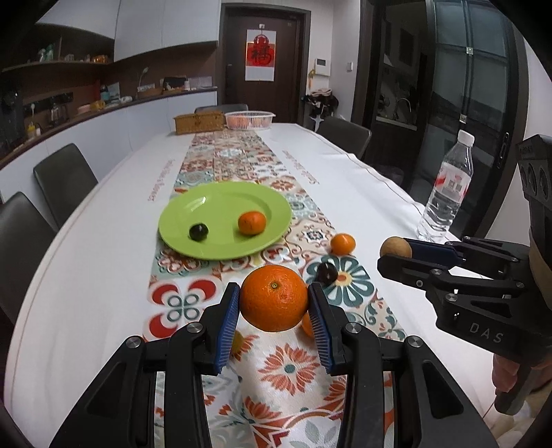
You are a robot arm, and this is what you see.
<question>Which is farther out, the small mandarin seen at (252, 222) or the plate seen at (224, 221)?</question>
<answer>plate</answer>
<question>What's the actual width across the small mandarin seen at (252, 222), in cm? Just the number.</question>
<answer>4.0</answer>
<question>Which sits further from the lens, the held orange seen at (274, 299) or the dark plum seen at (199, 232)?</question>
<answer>dark plum</answer>
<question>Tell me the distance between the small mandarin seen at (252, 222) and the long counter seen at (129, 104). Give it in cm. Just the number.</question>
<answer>203.8</answer>
